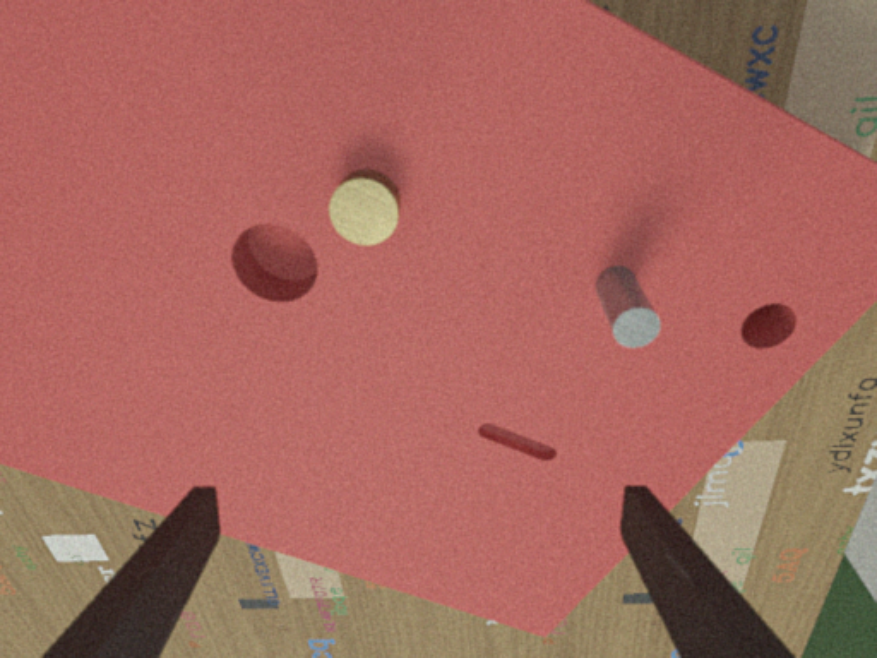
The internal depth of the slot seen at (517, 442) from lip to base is 0.004 m.
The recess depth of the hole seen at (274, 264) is 0.012 m.
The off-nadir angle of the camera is 31°.
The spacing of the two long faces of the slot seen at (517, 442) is 0.005 m.
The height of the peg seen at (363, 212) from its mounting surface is 0.007 m.
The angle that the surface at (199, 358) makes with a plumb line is 90°.
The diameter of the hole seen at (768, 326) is 0.012 m.
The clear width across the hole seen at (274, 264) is 0.020 m.
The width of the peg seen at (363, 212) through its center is 0.014 m.
